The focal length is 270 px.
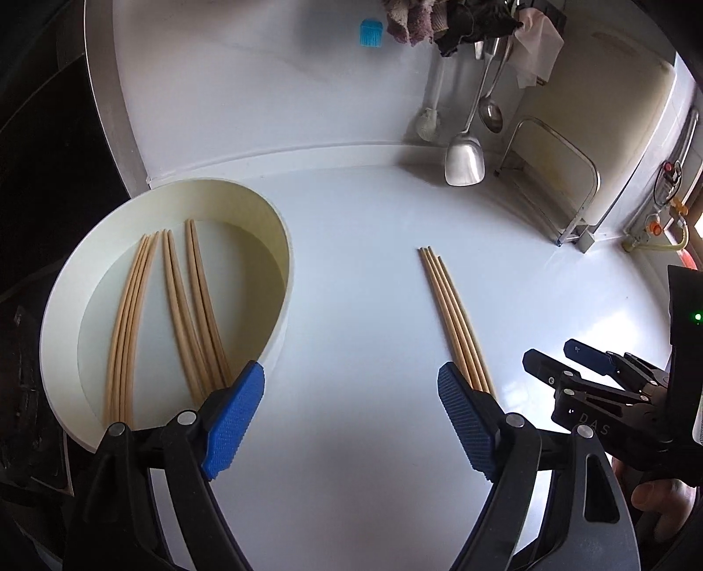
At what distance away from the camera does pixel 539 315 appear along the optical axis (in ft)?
0.944

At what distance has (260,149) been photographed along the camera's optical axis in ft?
1.189

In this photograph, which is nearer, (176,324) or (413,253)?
(176,324)

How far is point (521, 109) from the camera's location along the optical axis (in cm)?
37.4

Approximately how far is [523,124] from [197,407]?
0.646 m

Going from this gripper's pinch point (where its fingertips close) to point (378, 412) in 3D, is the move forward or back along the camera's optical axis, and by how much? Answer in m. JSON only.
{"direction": "forward", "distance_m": 0.083}

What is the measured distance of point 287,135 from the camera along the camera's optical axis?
36.0 centimetres

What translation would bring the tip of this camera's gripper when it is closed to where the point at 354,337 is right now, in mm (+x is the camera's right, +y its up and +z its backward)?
(3, -7, -122)

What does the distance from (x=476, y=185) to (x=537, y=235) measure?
15.0cm

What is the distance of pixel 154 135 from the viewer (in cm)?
26.8

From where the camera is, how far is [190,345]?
202mm

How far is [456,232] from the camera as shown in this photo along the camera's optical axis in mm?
355

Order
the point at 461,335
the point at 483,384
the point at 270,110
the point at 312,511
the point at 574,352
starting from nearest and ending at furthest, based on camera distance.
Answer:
the point at 312,511
the point at 574,352
the point at 483,384
the point at 461,335
the point at 270,110

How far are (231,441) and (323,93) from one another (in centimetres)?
42.0

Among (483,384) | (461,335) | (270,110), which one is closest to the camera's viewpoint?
(483,384)

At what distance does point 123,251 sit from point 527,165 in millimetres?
748

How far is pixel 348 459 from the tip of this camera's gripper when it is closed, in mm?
114

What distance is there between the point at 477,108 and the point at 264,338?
0.450 m

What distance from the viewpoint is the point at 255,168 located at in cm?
37.7

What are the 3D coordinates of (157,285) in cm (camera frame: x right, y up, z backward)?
(-20.5, 0.8, -23.2)

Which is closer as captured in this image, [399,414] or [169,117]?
[399,414]

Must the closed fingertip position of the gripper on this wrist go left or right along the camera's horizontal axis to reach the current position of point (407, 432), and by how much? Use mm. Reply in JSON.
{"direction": "right", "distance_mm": 48}

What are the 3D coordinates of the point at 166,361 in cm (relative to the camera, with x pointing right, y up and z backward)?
(-16.2, -6.0, -19.2)

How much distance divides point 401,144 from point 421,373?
1.251 ft

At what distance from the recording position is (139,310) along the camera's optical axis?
0.212 meters

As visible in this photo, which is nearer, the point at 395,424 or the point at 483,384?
the point at 395,424

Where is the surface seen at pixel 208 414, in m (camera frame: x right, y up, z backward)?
(-0.048, -0.041, -0.076)
